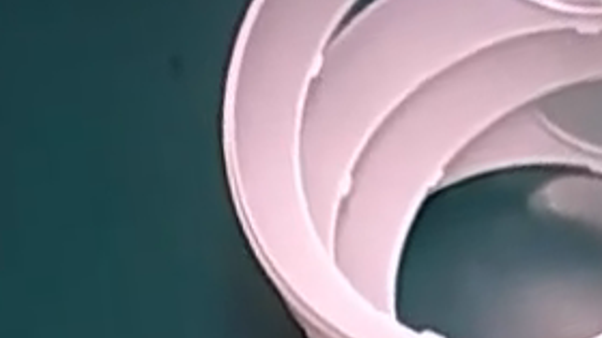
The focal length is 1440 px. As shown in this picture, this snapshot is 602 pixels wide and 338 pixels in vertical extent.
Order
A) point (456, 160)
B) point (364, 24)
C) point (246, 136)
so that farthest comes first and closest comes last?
point (456, 160)
point (364, 24)
point (246, 136)

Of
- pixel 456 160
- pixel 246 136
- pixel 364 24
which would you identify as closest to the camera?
pixel 246 136

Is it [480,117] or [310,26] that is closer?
[310,26]

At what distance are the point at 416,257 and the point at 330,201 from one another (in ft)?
0.208

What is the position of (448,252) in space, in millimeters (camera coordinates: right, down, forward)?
(42, 24, 410)

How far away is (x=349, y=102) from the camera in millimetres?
356

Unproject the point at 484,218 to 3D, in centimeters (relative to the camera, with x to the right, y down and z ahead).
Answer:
(5.2, 1.4, 40.5)

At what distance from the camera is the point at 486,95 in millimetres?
375

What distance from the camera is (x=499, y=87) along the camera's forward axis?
1.228ft

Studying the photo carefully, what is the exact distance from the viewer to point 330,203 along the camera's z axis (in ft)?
1.163

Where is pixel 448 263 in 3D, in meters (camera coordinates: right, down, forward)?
(0.042, 0.027, 0.412)

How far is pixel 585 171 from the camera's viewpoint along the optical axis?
15.47 inches

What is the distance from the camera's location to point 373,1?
349 mm

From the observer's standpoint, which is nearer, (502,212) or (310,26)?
(310,26)

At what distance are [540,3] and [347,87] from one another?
0.053 metres

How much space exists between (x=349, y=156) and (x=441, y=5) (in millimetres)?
44

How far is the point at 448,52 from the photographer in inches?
14.31

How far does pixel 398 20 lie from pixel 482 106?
38 millimetres

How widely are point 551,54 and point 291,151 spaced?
0.082 m

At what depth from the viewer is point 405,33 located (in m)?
0.358

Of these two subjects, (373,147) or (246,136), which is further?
(373,147)

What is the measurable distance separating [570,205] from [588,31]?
0.066m

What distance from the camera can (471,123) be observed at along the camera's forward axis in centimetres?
37.7
